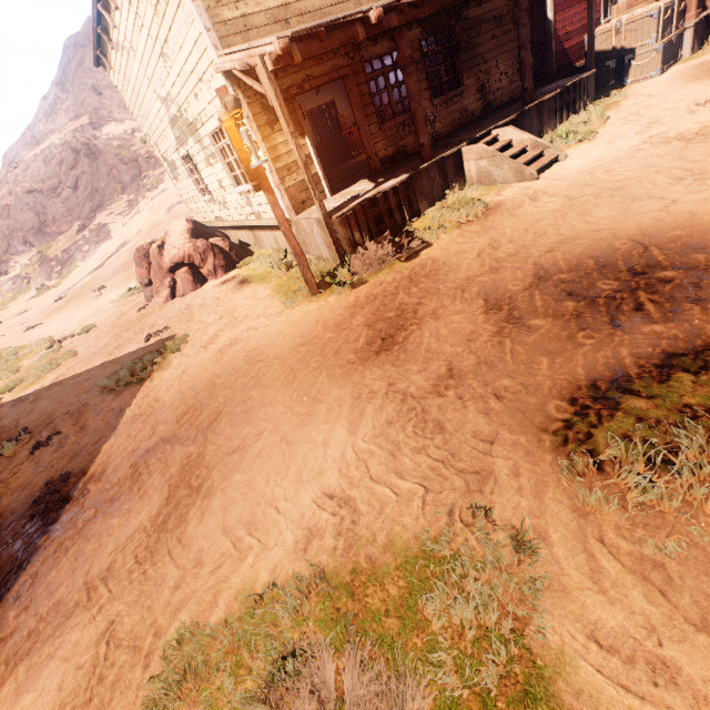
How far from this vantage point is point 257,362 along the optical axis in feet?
17.9

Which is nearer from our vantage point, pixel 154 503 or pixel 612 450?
pixel 612 450

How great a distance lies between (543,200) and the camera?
6.55m

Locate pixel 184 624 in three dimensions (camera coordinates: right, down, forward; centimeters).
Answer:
(-120, 190, 250)

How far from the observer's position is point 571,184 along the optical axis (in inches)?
262

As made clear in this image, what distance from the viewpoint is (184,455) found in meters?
4.22

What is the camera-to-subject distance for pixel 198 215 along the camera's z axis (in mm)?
15375

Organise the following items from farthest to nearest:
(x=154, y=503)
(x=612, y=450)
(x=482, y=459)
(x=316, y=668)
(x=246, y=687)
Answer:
1. (x=154, y=503)
2. (x=482, y=459)
3. (x=612, y=450)
4. (x=246, y=687)
5. (x=316, y=668)

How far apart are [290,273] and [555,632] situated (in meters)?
7.91

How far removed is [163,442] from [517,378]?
4314 millimetres

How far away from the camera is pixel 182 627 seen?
2553mm

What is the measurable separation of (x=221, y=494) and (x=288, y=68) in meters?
8.55

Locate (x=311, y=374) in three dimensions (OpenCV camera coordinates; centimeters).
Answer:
(-57, 25, 466)

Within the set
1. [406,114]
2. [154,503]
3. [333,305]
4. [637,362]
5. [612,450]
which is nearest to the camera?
[612,450]

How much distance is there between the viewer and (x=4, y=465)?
18.8 feet

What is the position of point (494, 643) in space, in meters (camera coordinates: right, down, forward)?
(0.71, 1.47, 1.80)

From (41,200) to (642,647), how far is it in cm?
4788

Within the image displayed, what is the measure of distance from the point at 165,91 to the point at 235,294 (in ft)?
21.1

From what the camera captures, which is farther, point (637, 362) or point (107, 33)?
point (107, 33)

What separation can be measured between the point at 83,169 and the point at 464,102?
37.6 metres

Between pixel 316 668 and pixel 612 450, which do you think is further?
pixel 612 450

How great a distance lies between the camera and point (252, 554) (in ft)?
9.23

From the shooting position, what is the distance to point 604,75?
1223 cm
